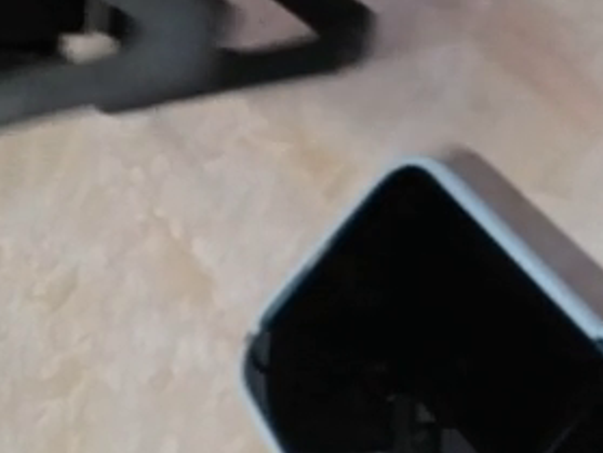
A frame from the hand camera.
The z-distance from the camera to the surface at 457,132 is 27.2 centimeters.
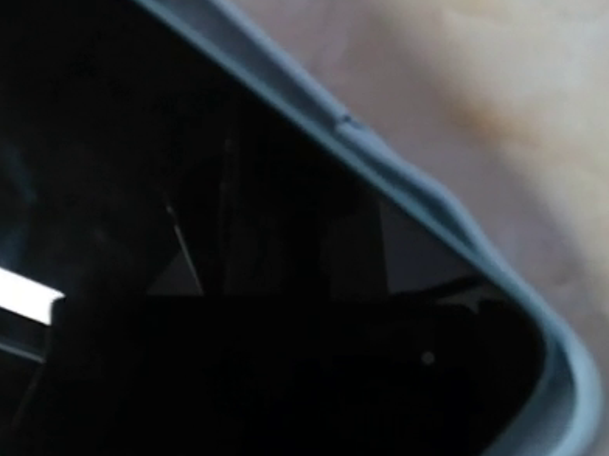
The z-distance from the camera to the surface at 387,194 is 10.8 centimeters.
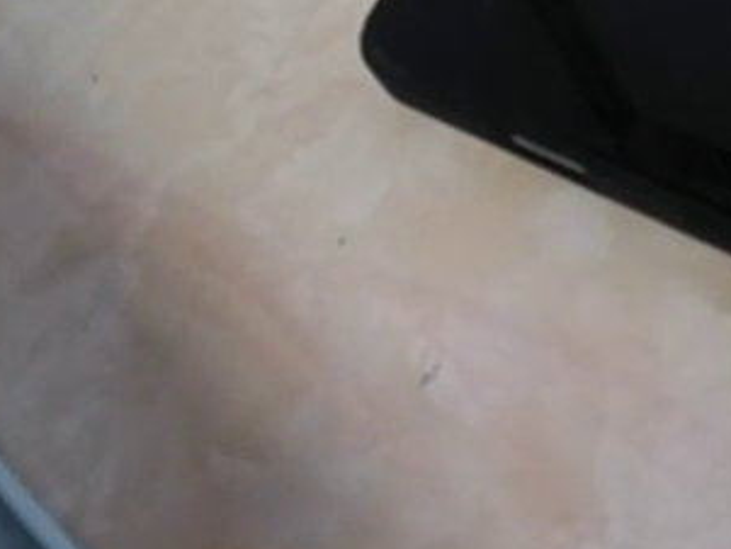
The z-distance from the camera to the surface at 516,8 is 23.8 centimeters.
